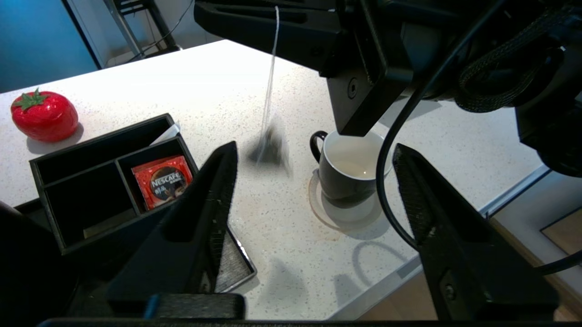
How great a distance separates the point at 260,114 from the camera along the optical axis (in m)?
0.536

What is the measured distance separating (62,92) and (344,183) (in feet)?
1.773

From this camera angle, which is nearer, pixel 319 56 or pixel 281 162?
pixel 319 56

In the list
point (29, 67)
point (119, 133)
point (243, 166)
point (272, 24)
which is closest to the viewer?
point (272, 24)

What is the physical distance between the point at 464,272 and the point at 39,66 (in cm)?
190.6

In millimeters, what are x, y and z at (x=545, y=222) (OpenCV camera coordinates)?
(964, 215, 1139)

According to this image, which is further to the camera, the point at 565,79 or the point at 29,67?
the point at 29,67

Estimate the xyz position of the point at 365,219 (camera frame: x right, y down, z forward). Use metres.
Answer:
(0.103, 0.076, 0.431)

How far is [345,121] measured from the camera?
158mm

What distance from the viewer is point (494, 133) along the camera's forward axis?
0.544 meters

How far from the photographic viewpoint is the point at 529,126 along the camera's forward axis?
7.36 inches

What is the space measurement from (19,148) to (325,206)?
48.3 centimetres

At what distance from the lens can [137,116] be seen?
0.518 metres

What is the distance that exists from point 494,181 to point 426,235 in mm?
473

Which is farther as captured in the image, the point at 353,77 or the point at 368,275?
the point at 368,275

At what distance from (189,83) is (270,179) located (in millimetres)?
270

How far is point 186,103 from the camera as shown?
0.542 meters

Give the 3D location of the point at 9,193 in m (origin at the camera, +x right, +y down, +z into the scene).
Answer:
(-0.398, 0.037, 0.410)

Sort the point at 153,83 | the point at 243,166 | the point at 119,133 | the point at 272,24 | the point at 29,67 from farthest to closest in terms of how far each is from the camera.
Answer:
the point at 29,67, the point at 153,83, the point at 243,166, the point at 119,133, the point at 272,24

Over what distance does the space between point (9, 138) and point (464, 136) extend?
0.764m

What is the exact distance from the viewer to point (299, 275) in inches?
14.94

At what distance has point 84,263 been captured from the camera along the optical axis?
0.335m

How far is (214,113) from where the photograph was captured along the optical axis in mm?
531
